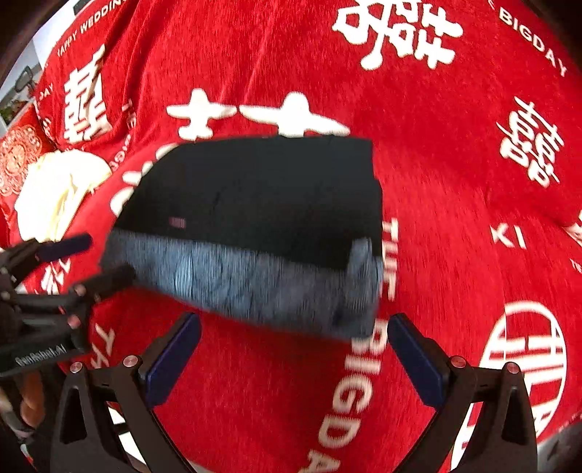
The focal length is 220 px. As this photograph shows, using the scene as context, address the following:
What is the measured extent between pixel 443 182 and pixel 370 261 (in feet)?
0.88

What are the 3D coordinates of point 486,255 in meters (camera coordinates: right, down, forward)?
(0.279, 0.011, 0.236)

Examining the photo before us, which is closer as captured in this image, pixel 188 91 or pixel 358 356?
pixel 358 356

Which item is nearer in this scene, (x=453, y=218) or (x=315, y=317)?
(x=315, y=317)

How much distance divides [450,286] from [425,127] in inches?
9.27

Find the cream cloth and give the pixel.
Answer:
(62, 186)

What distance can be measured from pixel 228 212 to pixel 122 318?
0.585 feet

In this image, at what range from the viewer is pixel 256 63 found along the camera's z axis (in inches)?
10.03

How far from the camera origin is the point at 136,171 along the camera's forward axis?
0.33 metres

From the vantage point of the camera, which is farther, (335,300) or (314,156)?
(314,156)

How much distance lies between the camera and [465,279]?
210mm

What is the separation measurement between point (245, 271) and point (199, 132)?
336 millimetres

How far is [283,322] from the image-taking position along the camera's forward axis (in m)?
0.13

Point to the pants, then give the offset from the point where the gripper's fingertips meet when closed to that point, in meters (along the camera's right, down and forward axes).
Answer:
[262, 189], offset (-0.028, -0.087, 0.060)

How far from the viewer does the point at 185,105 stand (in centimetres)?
33.1

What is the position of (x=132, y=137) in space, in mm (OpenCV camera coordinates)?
(-399, -274, 403)

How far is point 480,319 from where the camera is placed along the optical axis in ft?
0.60

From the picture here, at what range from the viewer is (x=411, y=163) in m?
0.30

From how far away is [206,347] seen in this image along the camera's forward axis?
18.2 centimetres

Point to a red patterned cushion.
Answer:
[18, 156]
